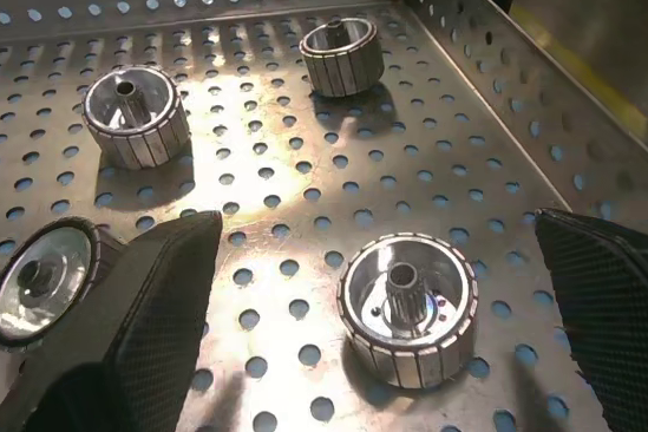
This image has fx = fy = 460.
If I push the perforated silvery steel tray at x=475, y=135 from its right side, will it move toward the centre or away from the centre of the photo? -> toward the centre
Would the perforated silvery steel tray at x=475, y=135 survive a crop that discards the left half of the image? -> yes
